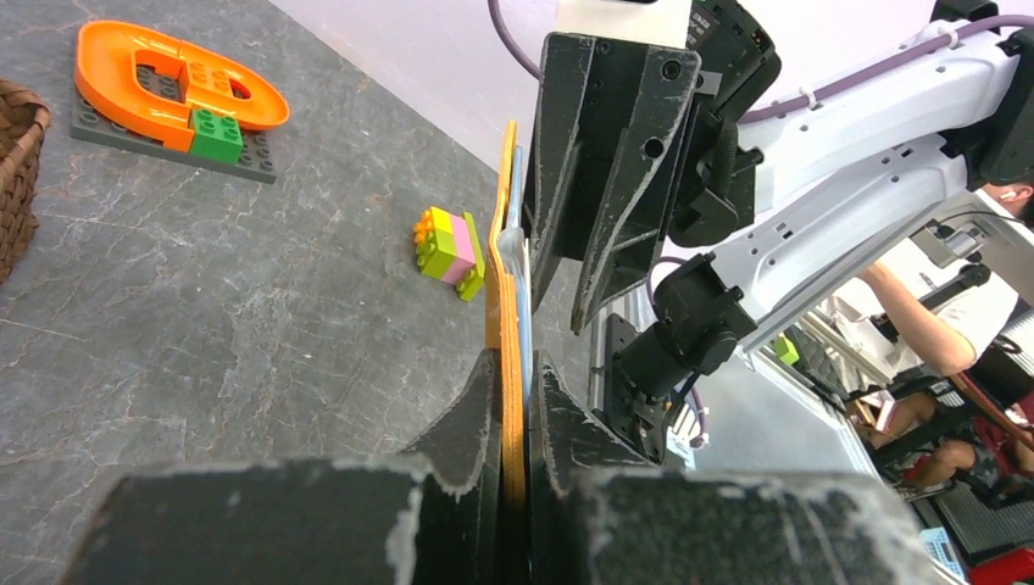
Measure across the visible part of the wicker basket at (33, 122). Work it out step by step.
Physical size ≈ 8.1 cm
Edges: (24, 88), (24, 251)
Apparent size = 251 - 88 = 163 px
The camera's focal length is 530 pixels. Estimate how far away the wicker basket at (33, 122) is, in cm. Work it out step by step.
Distance from the camera = focal length × physical size / apparent size = 530 × 8.1 / 163 = 26.3 cm
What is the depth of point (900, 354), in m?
1.33
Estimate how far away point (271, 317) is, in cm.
33.7
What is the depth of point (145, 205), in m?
0.34
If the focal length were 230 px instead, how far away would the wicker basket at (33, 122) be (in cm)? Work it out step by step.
Distance from the camera = focal length × physical size / apparent size = 230 × 8.1 / 163 = 11.4 cm
